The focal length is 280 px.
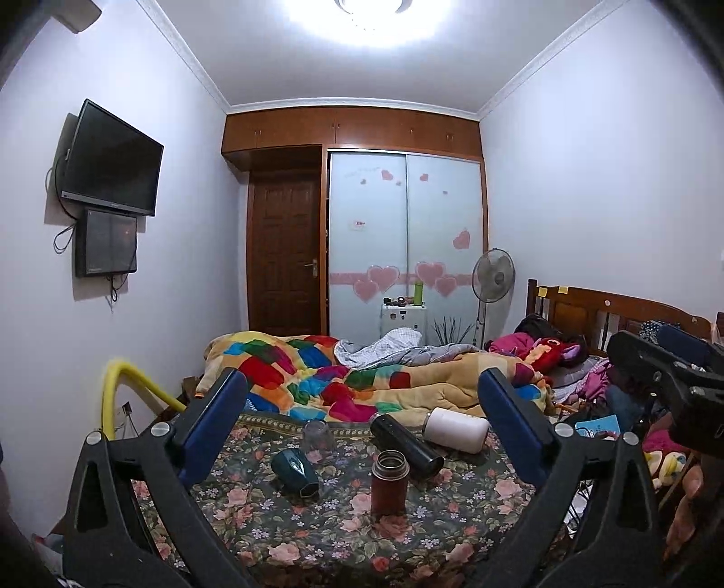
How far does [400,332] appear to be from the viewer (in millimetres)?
1369

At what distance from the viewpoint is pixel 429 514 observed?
34.3 cm

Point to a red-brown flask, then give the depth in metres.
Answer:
(389, 483), 0.332 metres

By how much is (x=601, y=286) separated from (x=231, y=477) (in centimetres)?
166.0

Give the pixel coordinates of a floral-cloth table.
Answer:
(281, 538)

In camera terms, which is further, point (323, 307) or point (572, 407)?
point (323, 307)

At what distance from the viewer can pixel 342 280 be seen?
7.740 ft

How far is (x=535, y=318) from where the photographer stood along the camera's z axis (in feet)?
4.71

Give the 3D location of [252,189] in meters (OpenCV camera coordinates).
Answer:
(-1.215, -1.128, 2.761)

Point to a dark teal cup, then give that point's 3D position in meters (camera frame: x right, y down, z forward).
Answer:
(295, 471), at (-0.115, 0.309, 0.397)

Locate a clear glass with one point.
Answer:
[318,442]

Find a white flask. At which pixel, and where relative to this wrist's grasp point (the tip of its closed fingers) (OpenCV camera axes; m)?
(457, 429), offset (0.193, 0.244, 0.362)

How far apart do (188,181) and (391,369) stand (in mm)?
1847

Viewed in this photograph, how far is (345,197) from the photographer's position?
228.7 cm

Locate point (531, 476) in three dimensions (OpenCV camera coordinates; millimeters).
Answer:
(58, 63, 66)

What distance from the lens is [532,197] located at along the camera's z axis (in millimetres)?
1627

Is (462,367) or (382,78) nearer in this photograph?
(462,367)

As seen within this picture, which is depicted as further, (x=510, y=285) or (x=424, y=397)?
(x=510, y=285)

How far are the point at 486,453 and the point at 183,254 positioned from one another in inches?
79.76

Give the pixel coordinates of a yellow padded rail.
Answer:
(109,400)

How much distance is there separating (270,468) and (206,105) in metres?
2.43

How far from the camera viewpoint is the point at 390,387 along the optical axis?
1001 millimetres

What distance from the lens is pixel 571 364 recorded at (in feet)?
3.36
